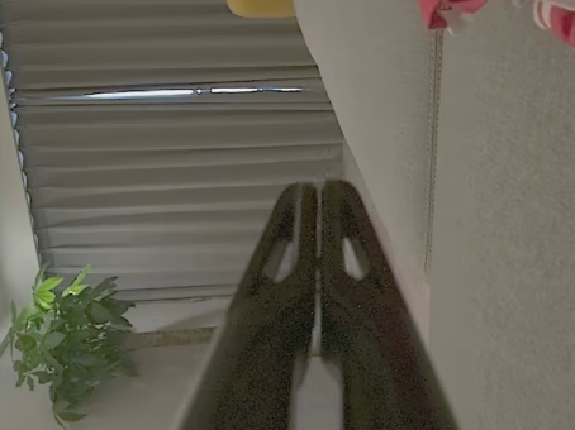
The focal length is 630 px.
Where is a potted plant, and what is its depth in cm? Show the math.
Location: (71, 334)
Edge pixels: (16, 384), (117, 294)
Span in the image = sqrt((117 - 16)^2 + (384 - 294)^2) = 135 px
Real span ≈ 73.2 cm
Distance = focal length * real span / span in the image = 630 * 73.2 / 135 = 341.6 cm
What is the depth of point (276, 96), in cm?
379.9
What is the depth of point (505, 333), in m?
0.28
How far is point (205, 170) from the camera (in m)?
3.93
